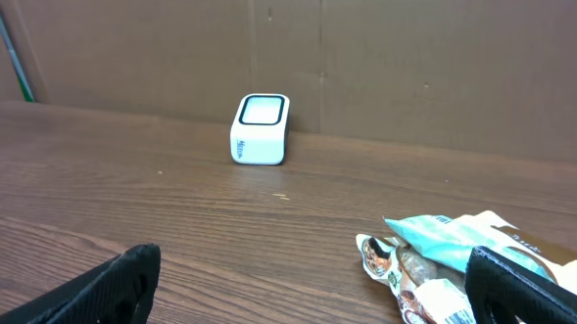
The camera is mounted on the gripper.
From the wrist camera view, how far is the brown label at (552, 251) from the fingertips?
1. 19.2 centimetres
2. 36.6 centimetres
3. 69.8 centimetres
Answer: 2
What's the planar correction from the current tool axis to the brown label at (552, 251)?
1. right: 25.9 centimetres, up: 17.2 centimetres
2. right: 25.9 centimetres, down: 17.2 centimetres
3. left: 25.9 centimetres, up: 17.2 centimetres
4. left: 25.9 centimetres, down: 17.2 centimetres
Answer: 2
